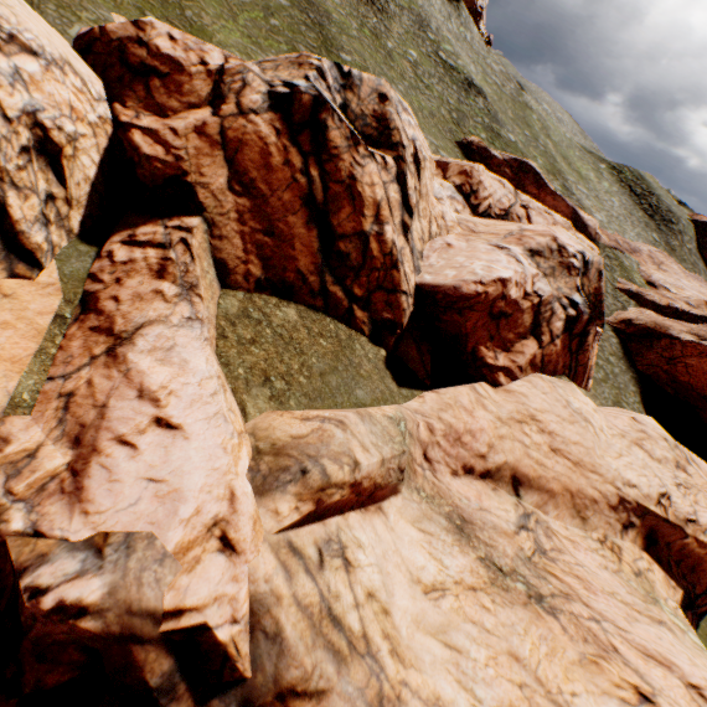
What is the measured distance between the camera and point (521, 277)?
2004cm

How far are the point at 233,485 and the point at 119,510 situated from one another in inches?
97.2

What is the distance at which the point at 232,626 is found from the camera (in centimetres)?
831

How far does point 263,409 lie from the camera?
45.1 feet

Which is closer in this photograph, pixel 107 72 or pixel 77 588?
pixel 77 588

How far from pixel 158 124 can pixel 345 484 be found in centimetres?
1447

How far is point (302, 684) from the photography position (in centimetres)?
835

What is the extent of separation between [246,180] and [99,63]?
22.0 feet

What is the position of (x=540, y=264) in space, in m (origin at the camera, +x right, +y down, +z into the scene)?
(10.50, -5.02, 22.49)

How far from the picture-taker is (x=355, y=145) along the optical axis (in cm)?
1690

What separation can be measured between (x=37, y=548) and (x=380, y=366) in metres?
12.8

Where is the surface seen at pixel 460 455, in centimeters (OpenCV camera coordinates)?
(437, 416, 1651)

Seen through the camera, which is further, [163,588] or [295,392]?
[295,392]

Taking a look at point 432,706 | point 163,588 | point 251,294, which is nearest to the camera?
point 163,588

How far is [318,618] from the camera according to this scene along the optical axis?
9.28m

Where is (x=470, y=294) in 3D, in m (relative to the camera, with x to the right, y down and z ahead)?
(5.40, -2.74, 18.39)

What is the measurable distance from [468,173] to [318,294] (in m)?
19.0

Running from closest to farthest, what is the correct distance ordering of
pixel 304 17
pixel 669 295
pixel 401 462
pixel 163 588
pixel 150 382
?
pixel 163 588 → pixel 150 382 → pixel 401 462 → pixel 304 17 → pixel 669 295

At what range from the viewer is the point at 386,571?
11502 millimetres

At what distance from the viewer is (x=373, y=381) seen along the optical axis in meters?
17.1

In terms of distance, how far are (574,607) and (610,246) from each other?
138ft

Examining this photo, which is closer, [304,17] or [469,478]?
[469,478]

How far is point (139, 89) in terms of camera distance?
14.7 metres
